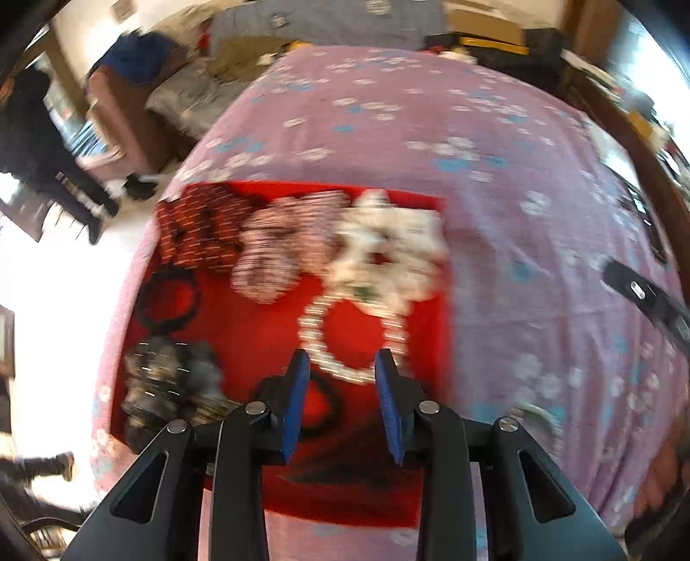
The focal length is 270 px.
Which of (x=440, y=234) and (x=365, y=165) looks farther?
(x=365, y=165)

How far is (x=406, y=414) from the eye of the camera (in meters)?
0.072

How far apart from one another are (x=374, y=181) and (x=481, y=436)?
0.237 metres

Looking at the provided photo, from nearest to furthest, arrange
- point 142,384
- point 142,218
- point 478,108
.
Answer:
1. point 142,384
2. point 478,108
3. point 142,218

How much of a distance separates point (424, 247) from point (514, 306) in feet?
0.335

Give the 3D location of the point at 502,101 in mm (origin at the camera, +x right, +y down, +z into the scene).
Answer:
(297, -348, 335)

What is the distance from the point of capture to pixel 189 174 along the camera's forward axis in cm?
25.4

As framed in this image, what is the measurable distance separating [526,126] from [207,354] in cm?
53.6

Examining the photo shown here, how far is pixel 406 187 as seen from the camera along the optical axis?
24.3 centimetres

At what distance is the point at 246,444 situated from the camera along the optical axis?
0.061m

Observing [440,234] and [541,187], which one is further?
[541,187]

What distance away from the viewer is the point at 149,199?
1298 millimetres

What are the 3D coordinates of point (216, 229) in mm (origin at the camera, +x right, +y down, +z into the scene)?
(-100, -46, 189)

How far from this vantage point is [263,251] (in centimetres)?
17.6

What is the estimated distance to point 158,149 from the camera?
4.113 feet

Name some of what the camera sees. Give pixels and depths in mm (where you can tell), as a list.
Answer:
- pearl bracelet (354,341)
- black hair tie (168,298)
- red tray (259,337): 185 mm
- red dotted scrunchie (194,233): 181 mm

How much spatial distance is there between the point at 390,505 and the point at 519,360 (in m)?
0.149

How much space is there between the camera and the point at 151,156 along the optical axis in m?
1.230
